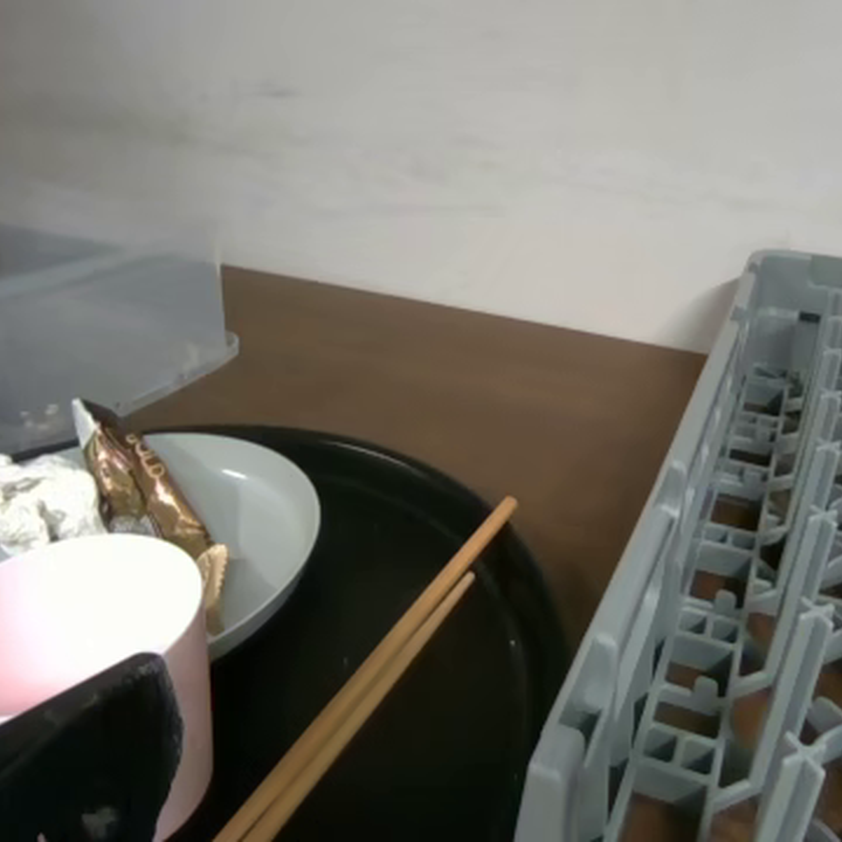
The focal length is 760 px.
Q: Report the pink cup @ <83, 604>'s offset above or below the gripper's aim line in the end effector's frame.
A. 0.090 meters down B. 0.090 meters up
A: A
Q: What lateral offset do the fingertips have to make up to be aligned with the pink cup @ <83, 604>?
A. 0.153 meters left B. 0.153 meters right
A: A
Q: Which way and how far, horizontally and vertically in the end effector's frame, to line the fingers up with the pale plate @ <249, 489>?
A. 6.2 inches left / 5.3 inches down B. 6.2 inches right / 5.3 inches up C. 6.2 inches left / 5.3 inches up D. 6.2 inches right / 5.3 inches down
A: A
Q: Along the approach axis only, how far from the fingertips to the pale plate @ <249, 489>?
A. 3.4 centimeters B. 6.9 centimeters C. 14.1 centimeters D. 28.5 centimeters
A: D
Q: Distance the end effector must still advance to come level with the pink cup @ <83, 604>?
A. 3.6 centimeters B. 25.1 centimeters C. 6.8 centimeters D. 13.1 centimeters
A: D
